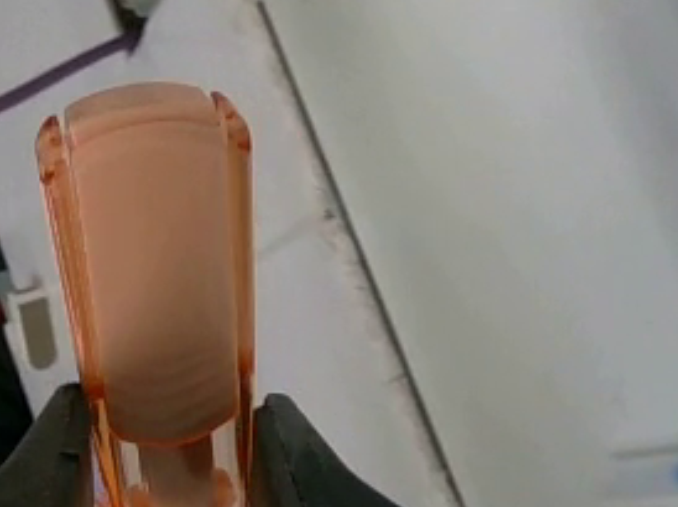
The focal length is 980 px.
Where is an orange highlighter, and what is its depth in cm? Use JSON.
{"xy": [142, 161], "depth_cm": 12.6}
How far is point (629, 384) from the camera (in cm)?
26.4
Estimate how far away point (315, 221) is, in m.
0.38
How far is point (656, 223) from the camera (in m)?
0.24
